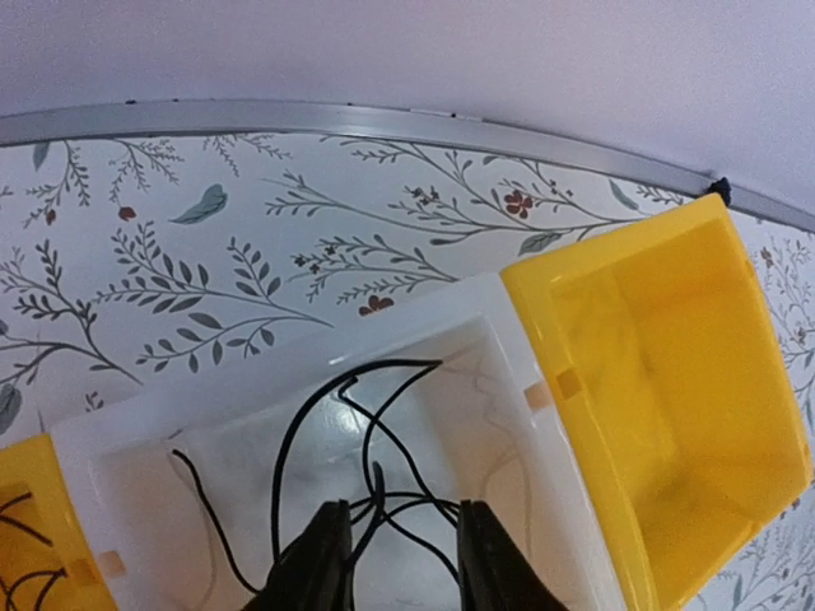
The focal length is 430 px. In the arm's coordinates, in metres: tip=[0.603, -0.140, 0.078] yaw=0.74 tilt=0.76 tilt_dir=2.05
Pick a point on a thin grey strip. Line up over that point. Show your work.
Thin grey strip: at (187, 117)
Where the gripper would land: (363, 480)
Offset right in the image ≈ -0.099 m
Offset up in the image ≈ 0.175 m
Image right, in the arm's axes = (cos(yaw), sin(yaw)) = (cos(0.74), sin(0.74)) = (0.738, 0.674)
Image up, in the arm's axes = (-sin(yaw), cos(yaw)) = (-0.674, 0.738)
Move = offset right × image right + offset up × image up = -0.099 × (0.738, 0.674) + 0.175 × (-0.674, 0.738) = (-0.191, 0.062) m
Target = tip + move = (0.603, -0.140) + (-0.191, 0.062) = (0.412, -0.078) m
Distance to move = √((-0.191)² + 0.062²) = 0.201 m
Lined up already (within 0.02 m)? 0.201 ≥ 0.02, so no
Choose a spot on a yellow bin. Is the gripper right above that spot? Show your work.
Yellow bin: at (646, 317)
Where the gripper would land: (363, 480)
Offset right in the image ≈ 0.139 m
Offset up in the image ≈ 0.069 m
Image right, in the arm's axes = (cos(yaw), sin(yaw)) = (cos(0.74), sin(0.74)) = (0.738, 0.674)
Image up, in the arm's axes = (-sin(yaw), cos(yaw)) = (-0.674, 0.738)
Move = offset right × image right + offset up × image up = 0.139 × (0.738, 0.674) + 0.069 × (-0.674, 0.738) = (0.056, 0.145) m
Target = tip + move = (0.603, -0.140) + (0.056, 0.145) = (0.659, 0.005) m
Distance to move = √(0.056² + 0.145²) = 0.155 m
Lined up (within 0.02 m)? 0.155 ≥ 0.02, so no
